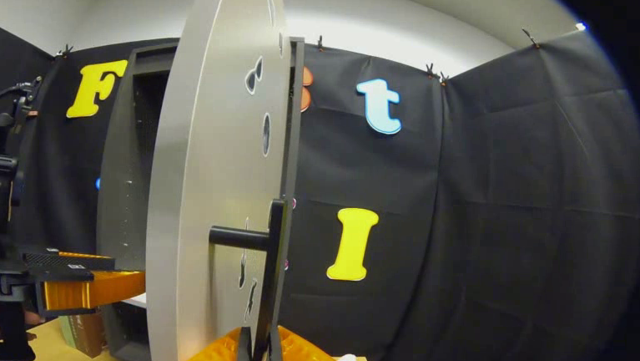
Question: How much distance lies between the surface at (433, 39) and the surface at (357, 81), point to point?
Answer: 64.2 cm.

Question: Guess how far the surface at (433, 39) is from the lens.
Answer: 112.1 cm.

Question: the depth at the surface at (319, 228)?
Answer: 84.2 cm.

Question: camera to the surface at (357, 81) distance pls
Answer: 96.0 cm.

